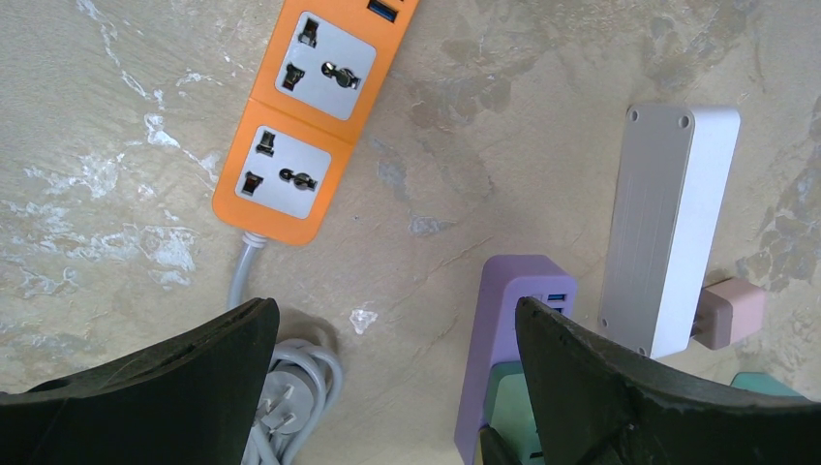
**Which sideways direction, left or right, would not bring the gripper nearer to the purple power strip at column 520, row 276 as the camera sees it?**
left

**If this photo were turned upside down, which would then appear lower in it: the orange power strip at column 337, row 38 or the white power strip at column 680, row 138?**
the orange power strip

**Seen from the camera, is the motion left or right when the hand shifts sideways from where the white power strip at column 680, row 138 is to where the orange power strip at column 337, row 38 is?**
left

**True or false: from the camera, it is false that the orange power strip at column 337, row 38 is left of the white power strip at column 680, row 138?**
false

